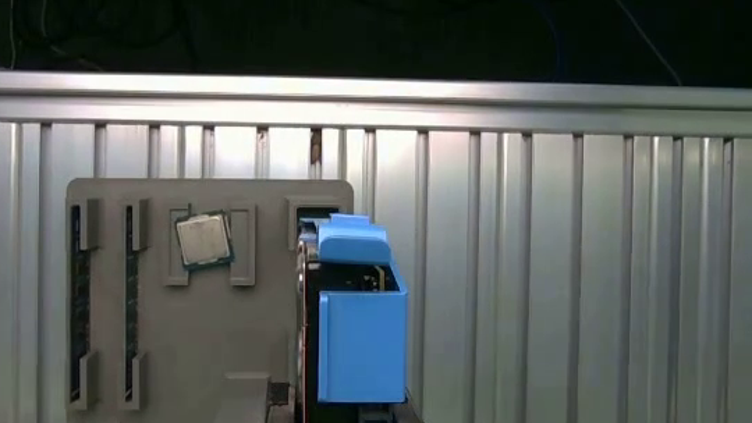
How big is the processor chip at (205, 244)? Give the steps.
Physical span ≈ 3.6 cm
Endpoints: (200, 214), (209, 265)
Span in the image = √((209 − 200)² + (265 − 214)²) = 52 px
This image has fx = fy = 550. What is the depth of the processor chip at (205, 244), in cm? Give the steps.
Depth = focal length × physical span ÷ span in the image = 550 × 3.6 ÷ 52 = 38.1 cm
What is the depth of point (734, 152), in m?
0.422
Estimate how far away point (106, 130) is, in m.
0.406
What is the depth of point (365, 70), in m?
1.240
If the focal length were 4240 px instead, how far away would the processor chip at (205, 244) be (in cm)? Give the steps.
Depth = focal length × physical span ÷ span in the image = 4240 × 3.6 ÷ 52 = 293.5 cm
